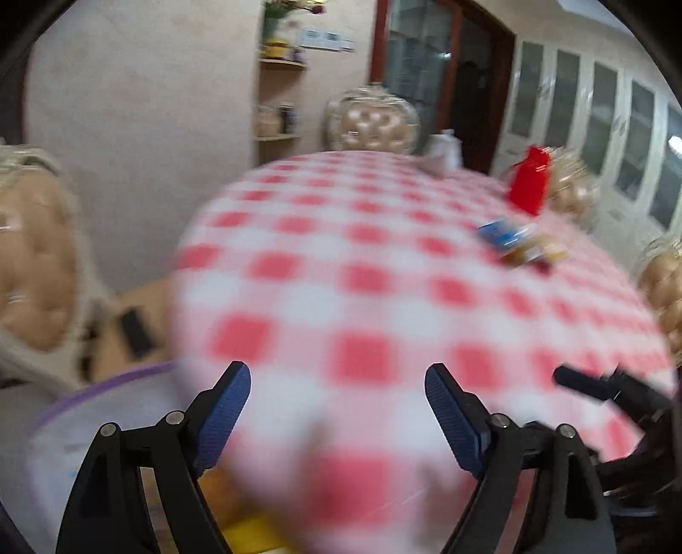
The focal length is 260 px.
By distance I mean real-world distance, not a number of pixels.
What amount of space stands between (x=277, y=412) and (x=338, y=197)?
1.367 ft

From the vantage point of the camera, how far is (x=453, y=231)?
1.413 ft

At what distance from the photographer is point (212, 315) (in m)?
0.235

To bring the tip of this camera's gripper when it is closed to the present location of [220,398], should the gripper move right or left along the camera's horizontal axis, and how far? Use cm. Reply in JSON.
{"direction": "left", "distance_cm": 4.1}

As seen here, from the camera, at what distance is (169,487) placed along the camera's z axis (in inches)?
1.62

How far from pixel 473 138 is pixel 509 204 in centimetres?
198.3

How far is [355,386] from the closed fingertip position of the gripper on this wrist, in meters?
0.076

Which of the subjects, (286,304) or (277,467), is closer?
(277,467)

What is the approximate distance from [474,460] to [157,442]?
0.096 metres

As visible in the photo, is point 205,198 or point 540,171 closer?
point 540,171

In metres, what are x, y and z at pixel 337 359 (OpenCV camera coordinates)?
(0.000, 0.054, 0.213)

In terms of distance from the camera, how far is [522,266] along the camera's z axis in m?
0.376

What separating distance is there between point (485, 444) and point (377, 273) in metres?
0.256

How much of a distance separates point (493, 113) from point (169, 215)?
8.763 feet

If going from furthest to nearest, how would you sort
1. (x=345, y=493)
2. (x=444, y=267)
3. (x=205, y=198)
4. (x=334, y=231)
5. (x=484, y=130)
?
(x=484, y=130)
(x=205, y=198)
(x=334, y=231)
(x=444, y=267)
(x=345, y=493)

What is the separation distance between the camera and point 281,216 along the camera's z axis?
1.327 feet

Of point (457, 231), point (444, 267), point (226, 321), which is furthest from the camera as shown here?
point (457, 231)

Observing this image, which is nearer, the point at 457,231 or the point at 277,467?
the point at 277,467

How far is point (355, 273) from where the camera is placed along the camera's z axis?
0.304 meters

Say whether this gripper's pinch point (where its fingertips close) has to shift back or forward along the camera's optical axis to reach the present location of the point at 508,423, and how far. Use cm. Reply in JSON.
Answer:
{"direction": "back", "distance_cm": 6.5}

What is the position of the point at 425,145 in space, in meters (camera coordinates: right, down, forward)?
(0.694, -1.169, 1.733)

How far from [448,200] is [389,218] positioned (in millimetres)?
248

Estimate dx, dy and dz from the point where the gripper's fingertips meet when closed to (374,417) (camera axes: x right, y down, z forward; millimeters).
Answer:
(27, 55, 46)

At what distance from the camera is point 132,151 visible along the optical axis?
62.8 centimetres

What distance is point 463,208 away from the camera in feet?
1.786

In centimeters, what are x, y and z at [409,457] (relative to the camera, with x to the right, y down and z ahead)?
(5.1, 11.3, 15.3)

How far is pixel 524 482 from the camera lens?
0.125 m
